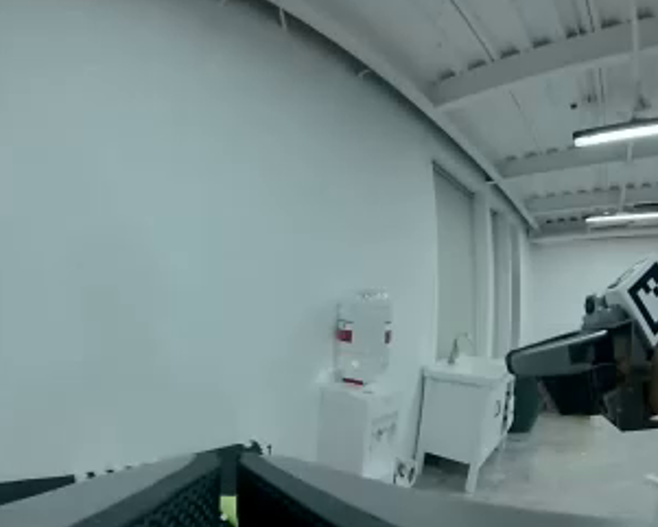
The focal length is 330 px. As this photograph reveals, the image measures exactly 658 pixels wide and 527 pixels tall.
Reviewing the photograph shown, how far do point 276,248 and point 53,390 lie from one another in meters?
1.067

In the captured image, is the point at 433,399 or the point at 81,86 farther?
the point at 433,399

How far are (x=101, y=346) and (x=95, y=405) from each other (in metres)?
0.202

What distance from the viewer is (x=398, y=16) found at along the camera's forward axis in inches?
79.63

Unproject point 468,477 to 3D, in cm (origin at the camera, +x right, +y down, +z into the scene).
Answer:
(108.0, 146.9, 213.6)

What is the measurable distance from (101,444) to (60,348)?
36.3 centimetres

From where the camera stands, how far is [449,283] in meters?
3.374

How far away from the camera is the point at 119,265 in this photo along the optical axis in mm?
946

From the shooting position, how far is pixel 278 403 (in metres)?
1.408

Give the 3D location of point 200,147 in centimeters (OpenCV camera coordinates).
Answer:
(-50.3, -48.8, 124.7)

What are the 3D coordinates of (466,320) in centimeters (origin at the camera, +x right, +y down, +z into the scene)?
(154.6, 60.5, 373.3)

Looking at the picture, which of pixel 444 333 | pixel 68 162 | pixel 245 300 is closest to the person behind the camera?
pixel 68 162

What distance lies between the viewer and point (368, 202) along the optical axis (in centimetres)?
211.7

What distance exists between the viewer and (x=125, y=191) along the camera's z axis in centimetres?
99.0

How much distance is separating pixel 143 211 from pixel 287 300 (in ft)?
2.470

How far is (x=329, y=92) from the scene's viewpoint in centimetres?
198.3

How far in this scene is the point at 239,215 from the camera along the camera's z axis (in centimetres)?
135.6

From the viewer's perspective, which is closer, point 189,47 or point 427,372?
point 189,47

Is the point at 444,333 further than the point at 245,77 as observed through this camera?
Yes

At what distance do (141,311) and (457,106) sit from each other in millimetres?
2916

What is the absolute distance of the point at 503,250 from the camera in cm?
488.5

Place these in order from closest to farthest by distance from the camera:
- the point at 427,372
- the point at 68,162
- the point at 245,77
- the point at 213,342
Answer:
the point at 68,162, the point at 213,342, the point at 245,77, the point at 427,372

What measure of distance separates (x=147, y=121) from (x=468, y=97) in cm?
254.3
